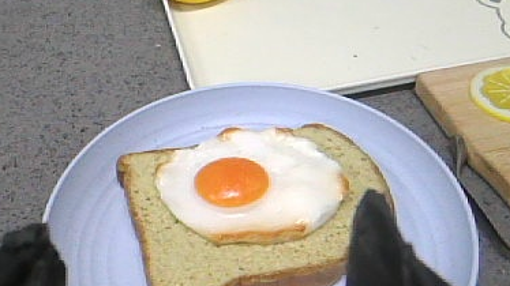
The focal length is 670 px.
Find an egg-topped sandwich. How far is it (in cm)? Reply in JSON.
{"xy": [242, 215], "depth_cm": 34.6}
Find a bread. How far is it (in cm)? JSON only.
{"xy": [197, 277], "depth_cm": 32.9}
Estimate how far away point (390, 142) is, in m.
0.40
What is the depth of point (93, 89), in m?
0.49
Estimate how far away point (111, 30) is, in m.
0.55
